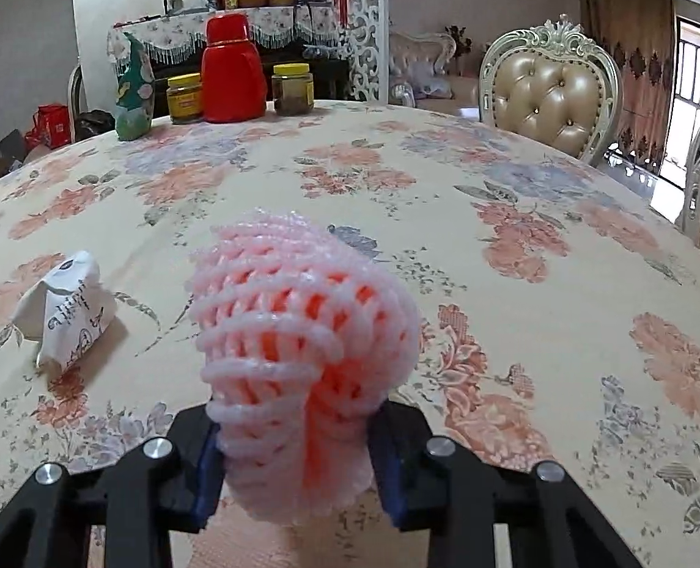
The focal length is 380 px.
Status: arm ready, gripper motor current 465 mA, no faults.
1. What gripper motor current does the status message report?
The status message reports a gripper motor current of 465 mA.
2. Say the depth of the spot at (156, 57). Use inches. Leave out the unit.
71.2
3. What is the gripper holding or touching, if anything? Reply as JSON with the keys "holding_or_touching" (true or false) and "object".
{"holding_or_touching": true, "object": "pink foam mesh netting"}
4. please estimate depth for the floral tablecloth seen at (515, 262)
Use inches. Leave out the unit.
11.9
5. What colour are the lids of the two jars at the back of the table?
Yellow
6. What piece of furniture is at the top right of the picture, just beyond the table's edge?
An ornate chair with a tufted back
